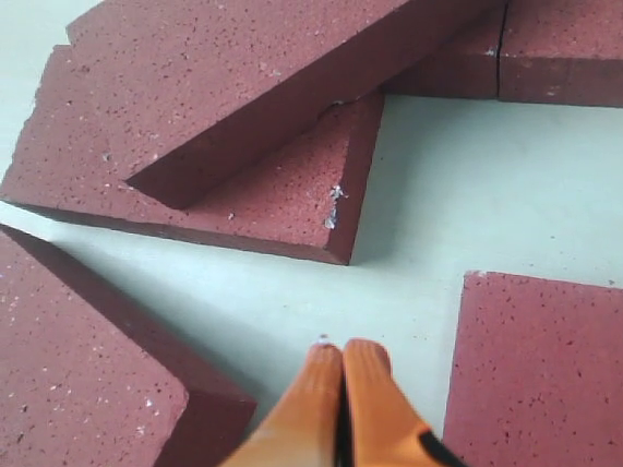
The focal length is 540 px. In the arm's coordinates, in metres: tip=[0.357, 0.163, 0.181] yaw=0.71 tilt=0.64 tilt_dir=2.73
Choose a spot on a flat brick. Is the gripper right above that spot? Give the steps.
Flat brick: pixel (274, 208)
Going straight down, the gripper lands at: (445, 368)
Error right in the picture ≈ -0.090 m
Error up in the picture ≈ 0.088 m
Picture right, in the arm's axes = (cos(yaw), sin(yaw)) = (cos(0.71), sin(0.71)) = (0.758, 0.652)
Picture up, in the arm's axes = (-sin(yaw), cos(yaw)) = (-0.652, 0.758)
Move = error right × picture right + error up × picture up = -0.090 × (0.758, 0.652) + 0.088 × (-0.652, 0.758) = (-0.126, 0.008) m
New position = tip + move = (0.357, 0.163) + (-0.126, 0.008) = (0.231, 0.171) m
Distance to move = √((-0.126)² + 0.008²) = 0.126 m
Lined up (within 0.02 m)? 0.126 ≥ 0.02, so no
